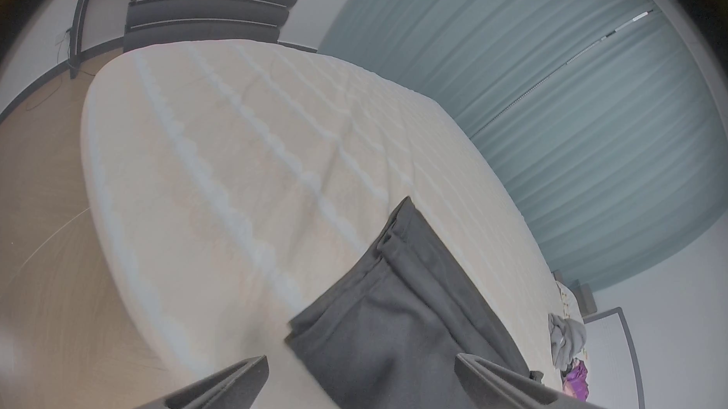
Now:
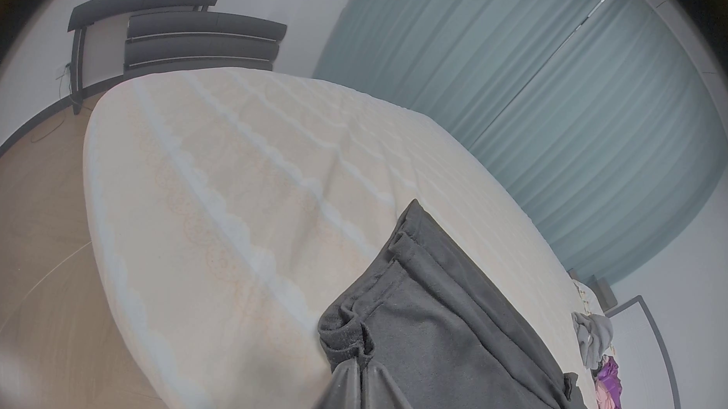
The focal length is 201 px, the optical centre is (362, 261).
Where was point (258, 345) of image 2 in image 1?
[260, 329]
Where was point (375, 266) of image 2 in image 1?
[363, 262]
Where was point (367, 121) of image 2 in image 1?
[371, 106]
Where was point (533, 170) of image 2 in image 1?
[533, 169]
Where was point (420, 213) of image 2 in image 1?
[410, 212]
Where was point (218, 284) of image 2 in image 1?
[225, 275]
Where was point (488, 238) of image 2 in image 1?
[476, 236]
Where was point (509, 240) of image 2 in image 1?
[497, 239]
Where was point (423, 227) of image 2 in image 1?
[411, 226]
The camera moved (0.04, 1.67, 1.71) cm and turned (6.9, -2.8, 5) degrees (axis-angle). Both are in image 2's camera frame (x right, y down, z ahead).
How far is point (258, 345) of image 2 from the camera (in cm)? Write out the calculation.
In image 1: (260, 329)
Lens distortion: too large to triangulate
Depth by eye ≈ 9.2 cm
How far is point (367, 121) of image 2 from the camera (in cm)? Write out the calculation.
In image 1: (371, 106)
Lens distortion: too large to triangulate
Depth by eye ≈ 36.3 cm
